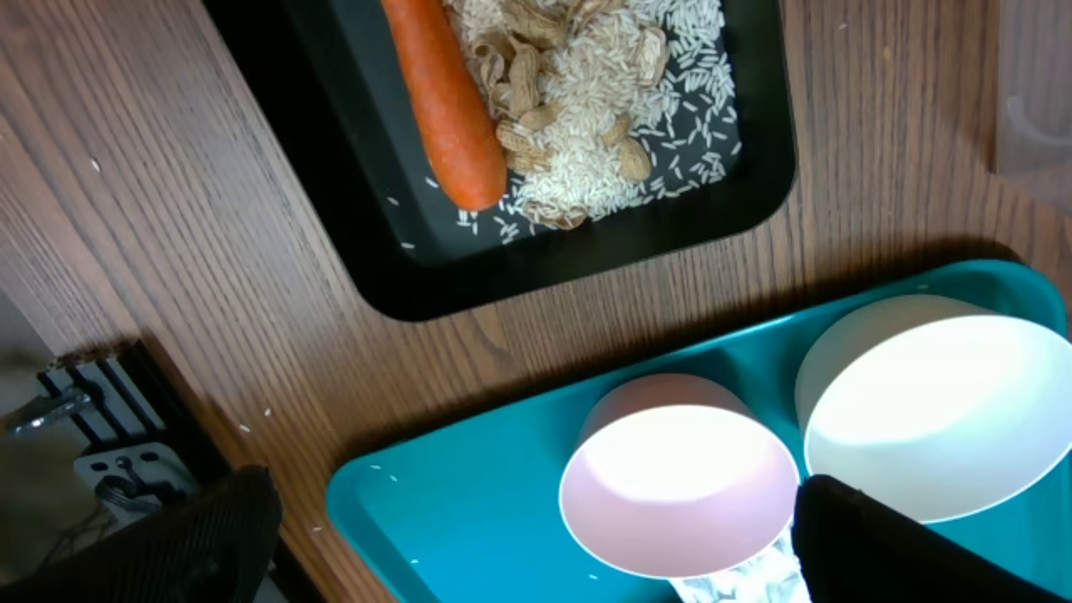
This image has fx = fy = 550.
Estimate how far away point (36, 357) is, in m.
0.320
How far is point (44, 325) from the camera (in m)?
0.305
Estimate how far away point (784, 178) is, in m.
0.208
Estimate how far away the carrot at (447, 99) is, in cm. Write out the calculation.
Physical size ≈ 2.7 cm
Opposite edges: (415, 111), (478, 89)
Size in the image = √((478 − 415)² + (111 − 89)²) = 67 px
Depth = focal length × physical size ÷ size in the image = 550 × 2.7 ÷ 67 = 22.2 cm
